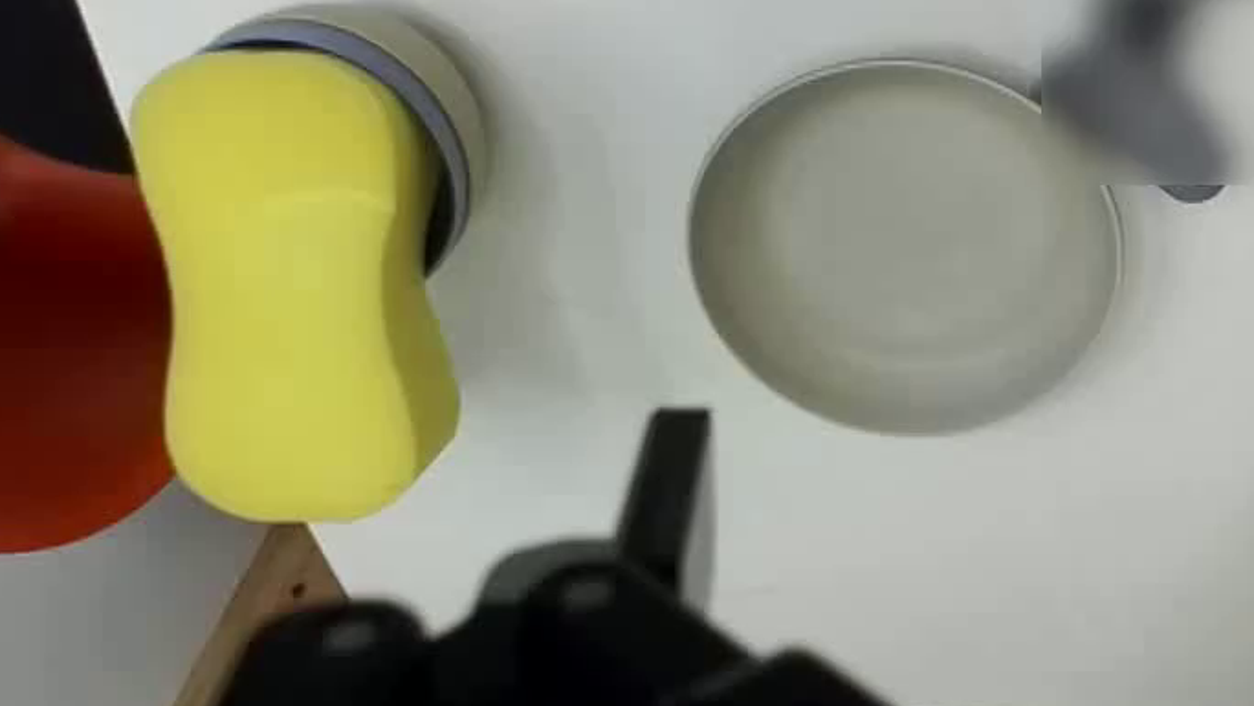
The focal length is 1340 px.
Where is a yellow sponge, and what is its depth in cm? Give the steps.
Position in the image: (286, 164)
Opposite edges: (274, 52), (327, 517)
Span in pixels = sqrt((327 - 274)^2 + (517 - 52)^2) = 468 px
Physical span ≈ 22.2 cm
Depth = focal length * physical span / span in pixels = 1340 * 22.2 / 468 = 63.6 cm
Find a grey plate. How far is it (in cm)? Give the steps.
Position in the image: (906, 228)
Opposite edges: (759, 103), (1045, 390)
Span in pixels = sqrt((1045 - 759)^2 + (390 - 103)^2) = 405 px
Physical span ≈ 22.2 cm
Depth = focal length * physical span / span in pixels = 1340 * 22.2 / 405 = 73.5 cm
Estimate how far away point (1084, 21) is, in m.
0.661
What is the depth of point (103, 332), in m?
1.114
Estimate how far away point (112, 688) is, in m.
1.148
